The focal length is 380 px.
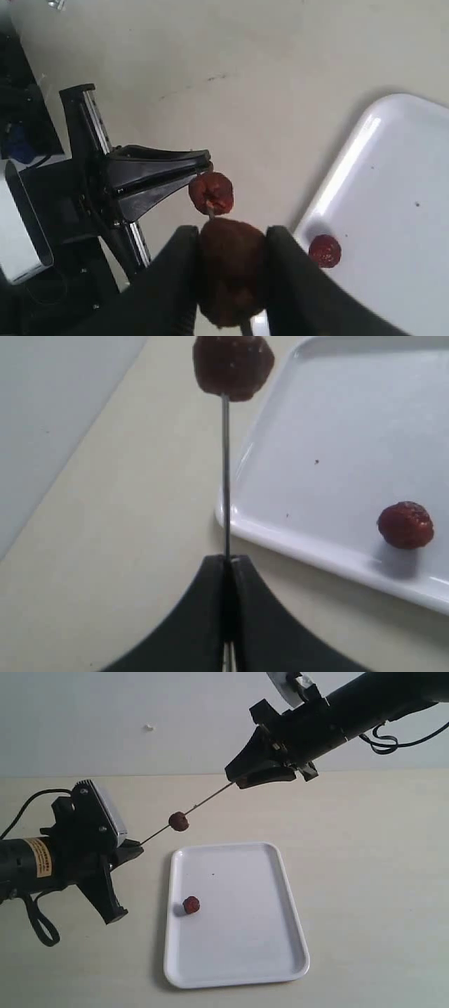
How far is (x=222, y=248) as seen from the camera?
0.107 meters

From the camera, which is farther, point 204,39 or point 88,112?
point 204,39

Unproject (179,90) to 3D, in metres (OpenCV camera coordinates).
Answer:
(-0.066, -0.112, 0.541)

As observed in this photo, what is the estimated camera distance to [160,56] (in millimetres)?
596

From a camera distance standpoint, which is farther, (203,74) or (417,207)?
(203,74)

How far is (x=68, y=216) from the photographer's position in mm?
316

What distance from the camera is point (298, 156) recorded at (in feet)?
1.188

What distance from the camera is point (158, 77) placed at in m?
0.592

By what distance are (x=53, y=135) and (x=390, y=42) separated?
0.964 metres

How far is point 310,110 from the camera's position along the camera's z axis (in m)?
0.360

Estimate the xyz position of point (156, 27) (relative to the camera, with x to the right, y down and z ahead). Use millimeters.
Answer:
(-113, -234, 623)

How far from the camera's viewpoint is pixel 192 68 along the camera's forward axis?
1.723 ft

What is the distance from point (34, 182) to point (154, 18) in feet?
1.409

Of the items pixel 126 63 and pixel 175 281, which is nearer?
pixel 175 281

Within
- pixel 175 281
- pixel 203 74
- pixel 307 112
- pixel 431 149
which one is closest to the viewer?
pixel 175 281

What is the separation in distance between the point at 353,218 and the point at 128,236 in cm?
18.8

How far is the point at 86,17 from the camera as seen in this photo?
0.905m

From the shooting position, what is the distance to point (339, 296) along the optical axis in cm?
8.0

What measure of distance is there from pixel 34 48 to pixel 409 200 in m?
1.290

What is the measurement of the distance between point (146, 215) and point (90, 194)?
24.8 cm

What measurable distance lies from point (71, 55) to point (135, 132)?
0.451m

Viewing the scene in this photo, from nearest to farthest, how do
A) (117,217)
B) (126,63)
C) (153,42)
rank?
(117,217) → (153,42) → (126,63)

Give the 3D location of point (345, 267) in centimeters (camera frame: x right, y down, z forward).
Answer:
(9.8, 8.1, 30.9)
